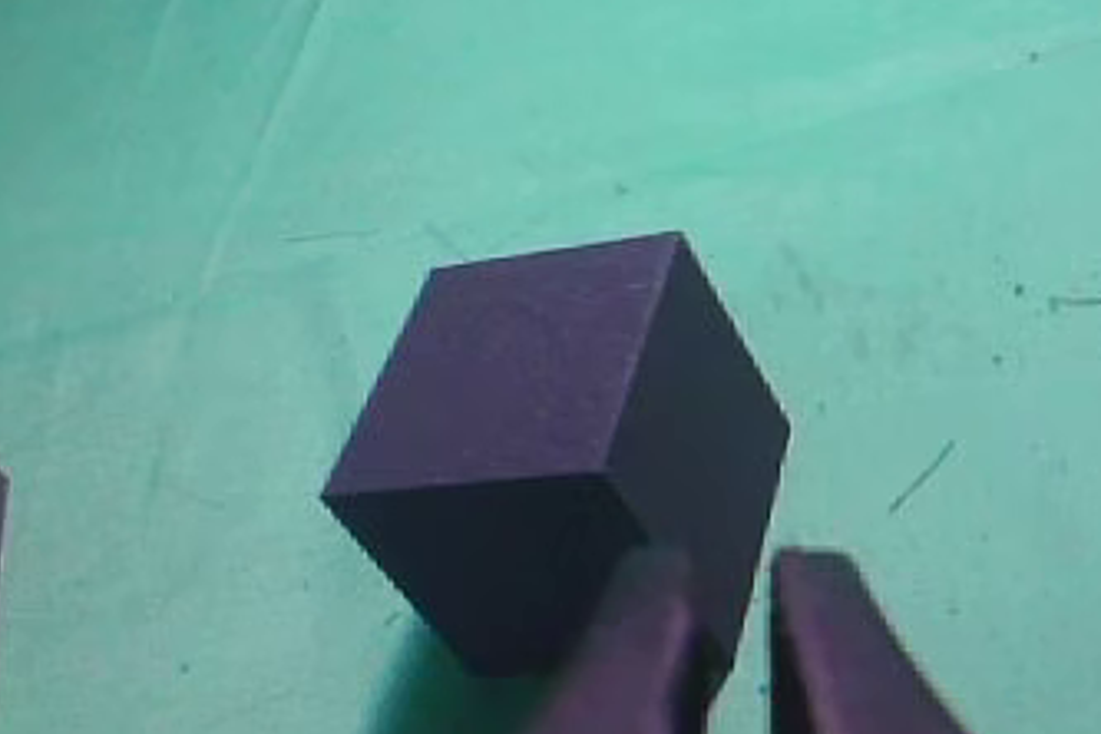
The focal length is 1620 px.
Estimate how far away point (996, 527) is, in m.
0.28
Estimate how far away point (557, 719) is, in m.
0.09
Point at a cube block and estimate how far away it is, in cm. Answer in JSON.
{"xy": [557, 434], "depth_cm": 25.8}
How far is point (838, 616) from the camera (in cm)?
10.3
